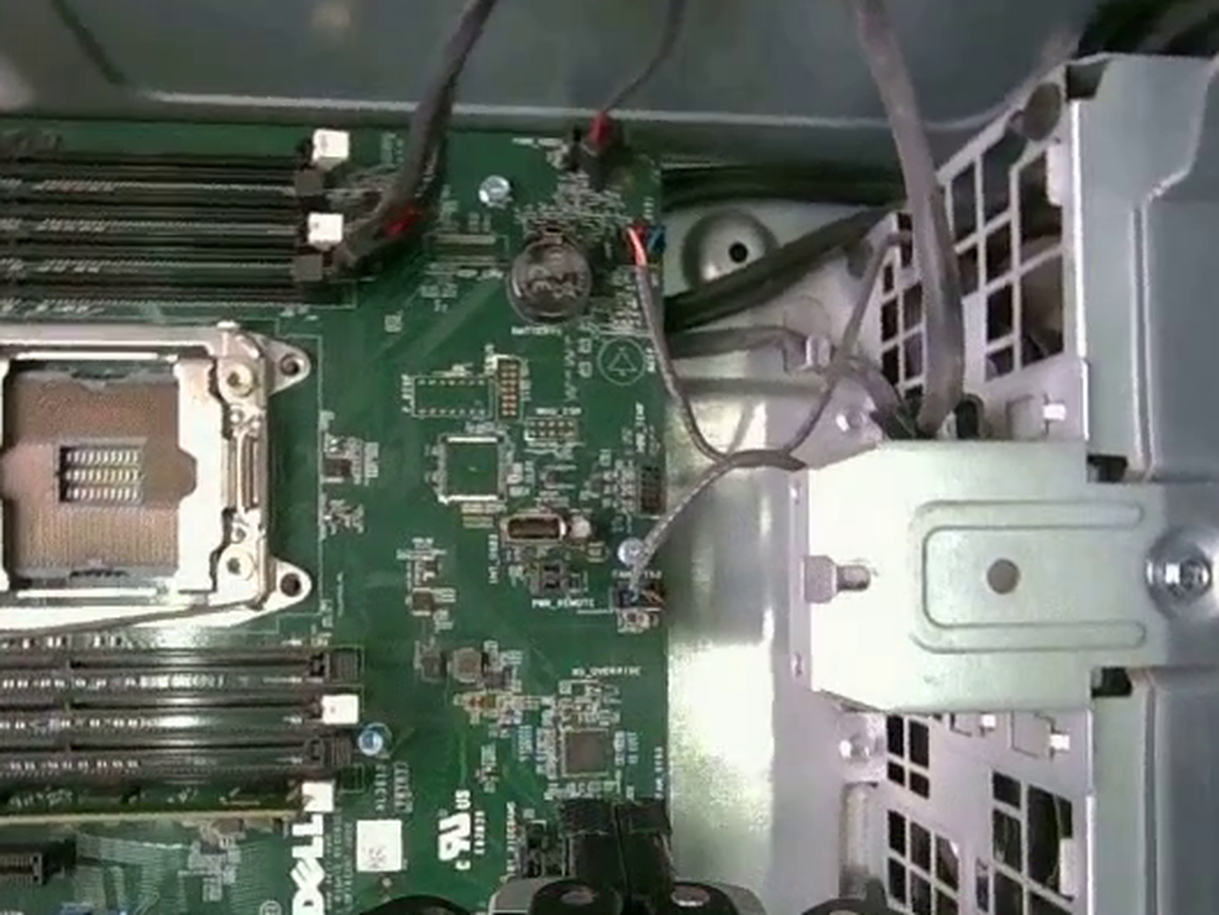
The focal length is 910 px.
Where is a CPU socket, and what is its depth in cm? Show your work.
Position in the image: (88, 457)
Edge pixels: (97, 327), (100, 624)
Span in pixels = sqrt((100 - 97)**2 + (624 - 327)**2) = 297 px
True span ~ 7.4 cm
Distance from the camera = focal length * true span / span in pixels = 910 * 7.4 / 297 = 22.7 cm
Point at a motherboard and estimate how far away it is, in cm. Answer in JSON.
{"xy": [243, 630], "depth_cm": 22.9}
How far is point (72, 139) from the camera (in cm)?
22.7
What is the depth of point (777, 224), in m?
0.26
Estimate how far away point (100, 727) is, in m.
0.22
